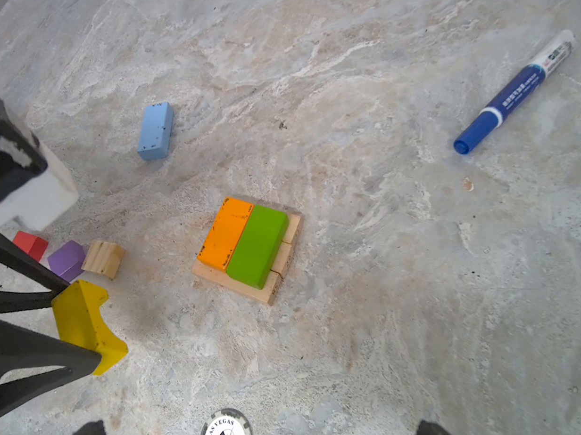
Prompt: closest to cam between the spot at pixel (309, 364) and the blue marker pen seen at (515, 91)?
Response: the spot at pixel (309, 364)

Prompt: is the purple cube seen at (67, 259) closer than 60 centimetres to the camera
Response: yes

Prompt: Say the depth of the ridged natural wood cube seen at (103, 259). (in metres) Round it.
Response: ~0.28 metres

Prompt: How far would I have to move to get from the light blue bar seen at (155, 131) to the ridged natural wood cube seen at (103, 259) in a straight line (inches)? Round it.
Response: ~6 inches

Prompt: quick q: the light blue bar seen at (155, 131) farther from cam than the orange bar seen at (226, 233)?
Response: yes

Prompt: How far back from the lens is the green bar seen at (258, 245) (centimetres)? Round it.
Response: ~25 centimetres

